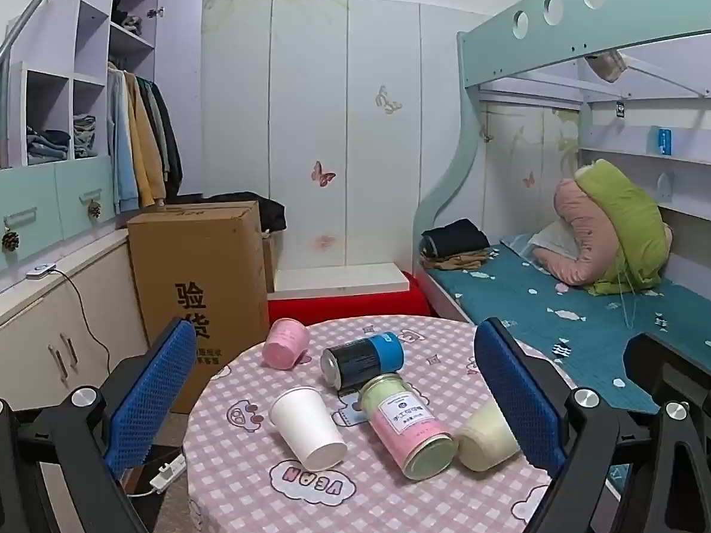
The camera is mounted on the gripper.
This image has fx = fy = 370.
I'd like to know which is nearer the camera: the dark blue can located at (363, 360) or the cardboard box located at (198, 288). the dark blue can
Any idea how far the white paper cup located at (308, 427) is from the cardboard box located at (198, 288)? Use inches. 37.3 in
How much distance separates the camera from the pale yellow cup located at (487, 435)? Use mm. 311 mm
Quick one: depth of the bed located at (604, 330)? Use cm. 101.6 cm
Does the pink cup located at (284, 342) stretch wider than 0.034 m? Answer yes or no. yes
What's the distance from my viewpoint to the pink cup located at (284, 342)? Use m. 0.552 m
